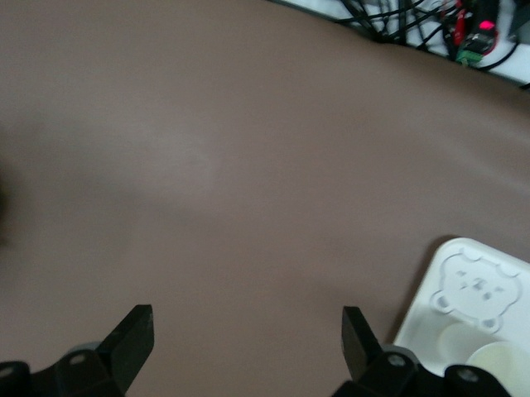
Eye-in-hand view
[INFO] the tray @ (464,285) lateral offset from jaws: right: 26.1 cm
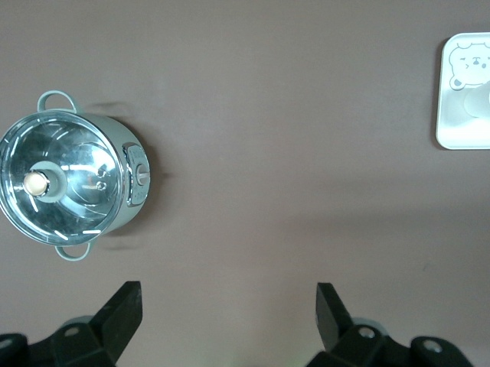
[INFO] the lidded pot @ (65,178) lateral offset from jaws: left: 29.4 cm
